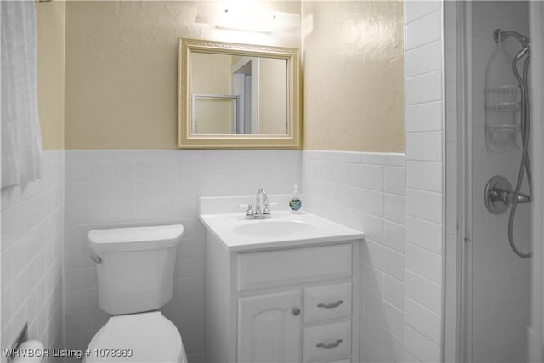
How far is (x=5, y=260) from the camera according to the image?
3.49 feet

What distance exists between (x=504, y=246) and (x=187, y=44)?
5.90 feet

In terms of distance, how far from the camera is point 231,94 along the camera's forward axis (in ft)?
7.04

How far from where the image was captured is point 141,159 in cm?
209

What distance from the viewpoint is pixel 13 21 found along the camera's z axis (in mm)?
993

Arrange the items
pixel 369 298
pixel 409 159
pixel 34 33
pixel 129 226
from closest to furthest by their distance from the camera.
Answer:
pixel 34 33 → pixel 409 159 → pixel 369 298 → pixel 129 226

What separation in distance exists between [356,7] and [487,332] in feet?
4.71

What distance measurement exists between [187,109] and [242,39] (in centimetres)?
54

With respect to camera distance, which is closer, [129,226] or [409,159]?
[409,159]

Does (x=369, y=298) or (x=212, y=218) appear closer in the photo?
(x=369, y=298)

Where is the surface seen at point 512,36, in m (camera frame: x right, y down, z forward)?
(0.66, -0.40, 1.05)

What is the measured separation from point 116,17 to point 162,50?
0.28 metres

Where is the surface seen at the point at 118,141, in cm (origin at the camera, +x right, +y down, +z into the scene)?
(-83, -22, 205)

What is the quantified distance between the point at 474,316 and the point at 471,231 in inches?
10.8

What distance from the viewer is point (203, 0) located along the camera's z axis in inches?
85.3

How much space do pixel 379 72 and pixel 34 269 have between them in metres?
1.56

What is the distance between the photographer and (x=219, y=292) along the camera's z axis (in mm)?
1784

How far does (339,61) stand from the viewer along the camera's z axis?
1905 millimetres

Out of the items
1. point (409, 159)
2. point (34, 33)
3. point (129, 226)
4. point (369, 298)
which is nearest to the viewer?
point (34, 33)

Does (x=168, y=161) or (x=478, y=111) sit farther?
(x=168, y=161)

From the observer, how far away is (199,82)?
214 cm

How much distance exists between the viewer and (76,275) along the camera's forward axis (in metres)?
2.01

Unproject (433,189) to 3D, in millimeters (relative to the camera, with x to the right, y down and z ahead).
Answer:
(558, 27, 1315)
